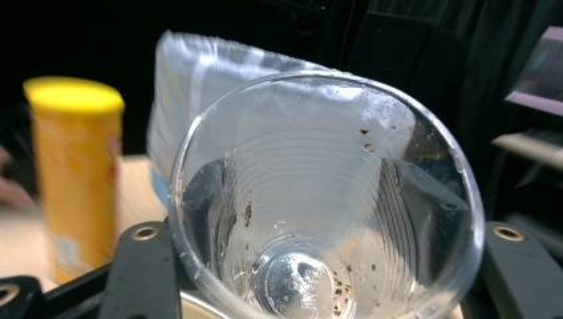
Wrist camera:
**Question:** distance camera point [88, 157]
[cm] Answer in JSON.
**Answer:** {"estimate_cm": 22.4}

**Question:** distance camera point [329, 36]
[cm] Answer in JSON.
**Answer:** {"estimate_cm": 143.0}

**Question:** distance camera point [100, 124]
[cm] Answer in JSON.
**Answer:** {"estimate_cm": 21.8}

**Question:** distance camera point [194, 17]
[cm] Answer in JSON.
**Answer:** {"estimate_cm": 103.3}

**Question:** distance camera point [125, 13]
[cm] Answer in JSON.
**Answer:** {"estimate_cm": 90.6}

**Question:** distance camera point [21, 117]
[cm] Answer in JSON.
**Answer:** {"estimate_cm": 35.7}

